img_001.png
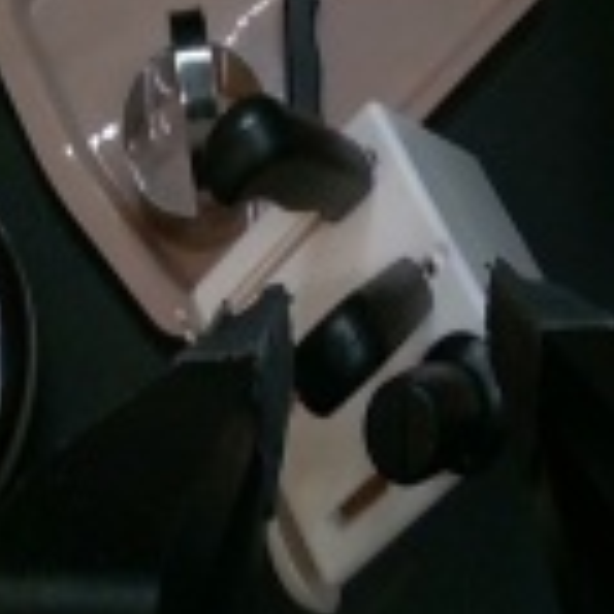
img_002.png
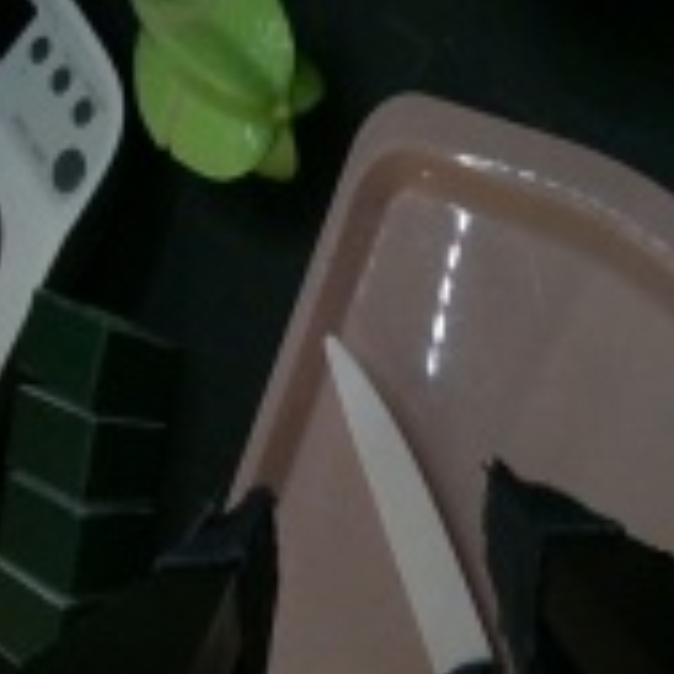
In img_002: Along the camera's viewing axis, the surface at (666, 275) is 19 cm out.
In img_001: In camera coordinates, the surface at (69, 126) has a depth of 31 cm.
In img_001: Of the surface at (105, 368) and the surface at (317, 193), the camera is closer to the surface at (317, 193).
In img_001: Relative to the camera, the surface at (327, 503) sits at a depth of 21 cm.
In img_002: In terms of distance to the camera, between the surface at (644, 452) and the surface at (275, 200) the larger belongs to the surface at (275, 200).
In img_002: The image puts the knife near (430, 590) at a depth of 21 cm.
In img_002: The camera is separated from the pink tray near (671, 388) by 20 cm.
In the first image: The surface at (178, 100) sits 29 cm from the camera.
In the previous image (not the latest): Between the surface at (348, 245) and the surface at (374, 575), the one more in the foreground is the surface at (348, 245).
